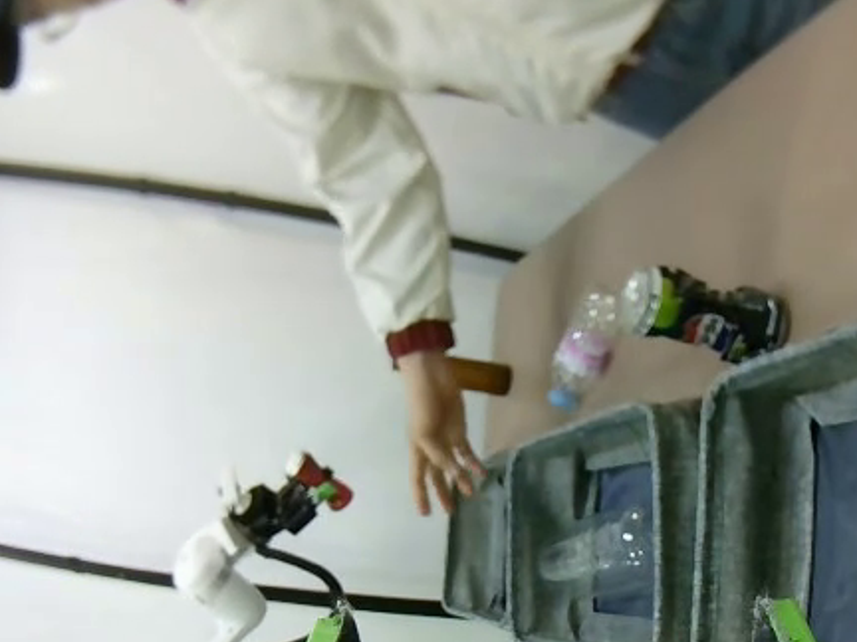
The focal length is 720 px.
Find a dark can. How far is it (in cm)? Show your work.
Pixel: (744, 321)
Endpoints: (623, 294), (786, 337)
Apparent span = √((786 − 623)² + (337 − 294)²) = 169 px
Actual span ≈ 14.0 cm
Distance from the camera = focal length × actual span / apparent span = 720 × 14.0 / 169 = 59.6 cm
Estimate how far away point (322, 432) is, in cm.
164.1
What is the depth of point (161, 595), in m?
1.42
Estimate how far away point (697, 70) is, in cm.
72.1
